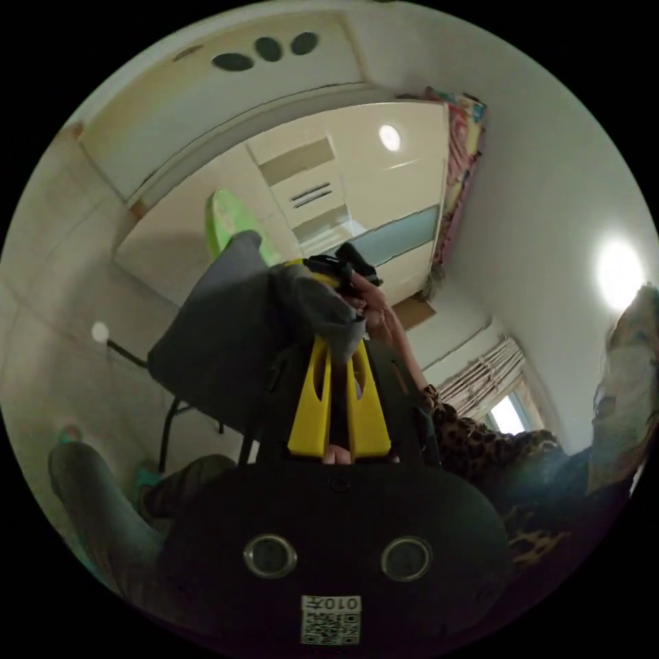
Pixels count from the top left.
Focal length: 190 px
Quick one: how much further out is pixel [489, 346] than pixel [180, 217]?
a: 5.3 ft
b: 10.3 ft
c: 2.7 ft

a

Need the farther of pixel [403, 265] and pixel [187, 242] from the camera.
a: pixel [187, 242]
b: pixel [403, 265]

b

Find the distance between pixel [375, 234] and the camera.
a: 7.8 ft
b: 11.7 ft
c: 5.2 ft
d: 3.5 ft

c

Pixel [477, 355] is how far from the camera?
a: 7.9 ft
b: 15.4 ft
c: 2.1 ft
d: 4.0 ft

a

